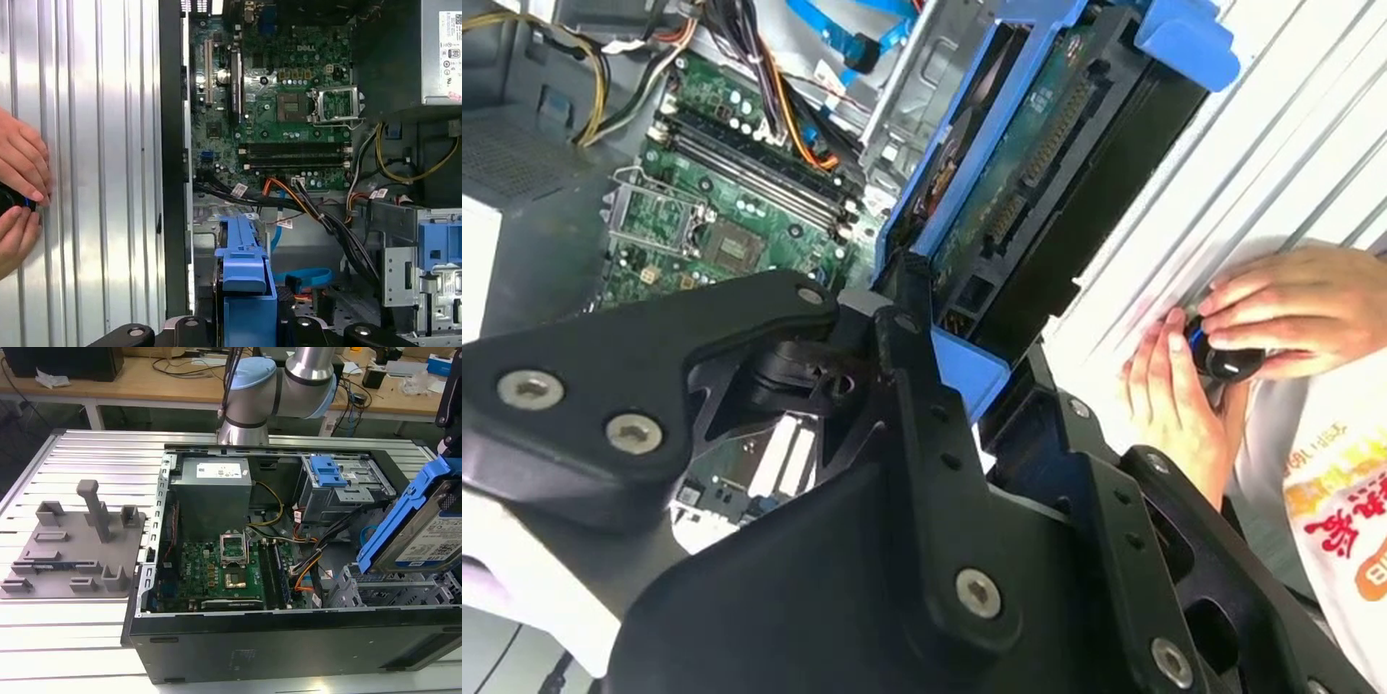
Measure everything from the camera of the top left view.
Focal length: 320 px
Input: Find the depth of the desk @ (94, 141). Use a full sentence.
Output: From the lens, the desk @ (94, 141) is about 454 mm away.
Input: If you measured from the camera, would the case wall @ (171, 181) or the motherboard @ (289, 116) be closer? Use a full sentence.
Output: Between the case wall @ (171, 181) and the motherboard @ (289, 116), the one that comes first in depth is the case wall.
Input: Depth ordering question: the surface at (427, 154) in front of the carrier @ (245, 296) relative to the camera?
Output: nope
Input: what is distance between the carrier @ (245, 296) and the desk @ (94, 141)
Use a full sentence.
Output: The straight-line distance between the carrier @ (245, 296) and the desk @ (94, 141) is 396 mm.
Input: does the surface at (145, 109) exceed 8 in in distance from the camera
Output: yep
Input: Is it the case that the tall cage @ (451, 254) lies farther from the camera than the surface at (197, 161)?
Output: nope
